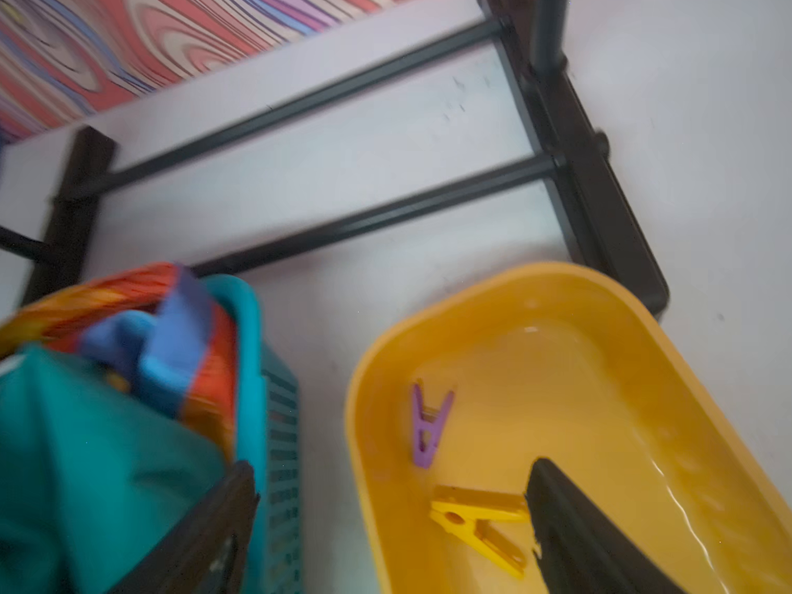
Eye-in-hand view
Does pointing the jaws straight at the yellow clothespin near (481, 526) require an upward or a downward shift in the gripper camera image?
=> To point straight at the yellow clothespin near (481, 526), the robot's hand shifts in its camera picture down.
I need to center on the yellow clothespin near (481, 526). Shift left or right?
=> To line up with the yellow clothespin near (481, 526), the gripper must shift right.
Quick one: depth of the yellow tray near (665, 379)? Answer in meters.
=> Looking through the camera, the yellow tray near (665, 379) is about 0.176m away.
In image terms, is the yellow tray near (665, 379) left of the end effector? (yes/no)
=> no
Sideways move to line up with the purple clothespin near (428, 429), please. Answer in meters.
=> In the left-right direction, the purple clothespin near (428, 429) is displaced from the claw by 0.025m to the right.
